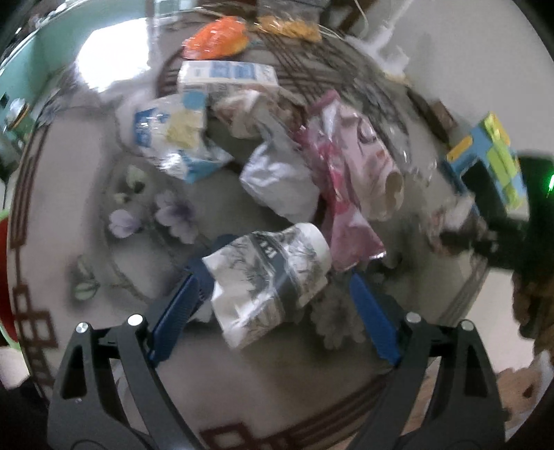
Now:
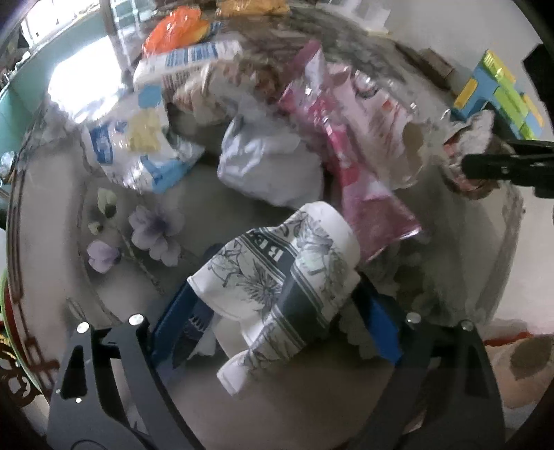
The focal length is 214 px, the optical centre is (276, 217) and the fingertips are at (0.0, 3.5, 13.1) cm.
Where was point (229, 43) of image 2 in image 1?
[266, 69]
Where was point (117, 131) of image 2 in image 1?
[158, 120]
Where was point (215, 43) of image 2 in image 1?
[254, 64]
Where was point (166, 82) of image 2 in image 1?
[208, 90]
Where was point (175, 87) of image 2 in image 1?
[215, 97]
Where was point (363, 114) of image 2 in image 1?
[360, 156]
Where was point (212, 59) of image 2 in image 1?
[251, 81]
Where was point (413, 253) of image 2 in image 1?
[378, 273]
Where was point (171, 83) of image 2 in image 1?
[212, 91]
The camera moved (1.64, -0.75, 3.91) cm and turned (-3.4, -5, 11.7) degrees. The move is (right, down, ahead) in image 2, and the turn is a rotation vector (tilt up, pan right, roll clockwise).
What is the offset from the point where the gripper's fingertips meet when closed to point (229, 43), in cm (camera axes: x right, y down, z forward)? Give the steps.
Same point in image 1: (266, 69)
Lens distortion: too large to triangulate
Depth ≈ 15.7 cm
Right of the camera ≈ -4.7 cm
Down from the camera ≈ -17.4 cm
From the fingertips = (right, down, depth) - fingertips = (-4.7, -17.4, 15.7) - (0.0, 3.5, 13.1) = (-4.7, -20.9, 2.6) cm
Is that point where the fingertips would close? no
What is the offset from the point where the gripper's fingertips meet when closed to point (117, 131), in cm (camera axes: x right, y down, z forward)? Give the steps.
Same point in image 1: (158, 120)
Lens distortion: too large to triangulate
Depth ≈ 12.1 cm
Right of the camera ≈ -12.4 cm
Down from the camera ≈ -6.7 cm
From the fingertips = (right, down, depth) - fingertips = (-12.4, -6.7, 12.1) - (0.0, 3.5, 13.1) = (-12.4, -10.2, -1.0) cm
Is that point where the fingertips would close? no
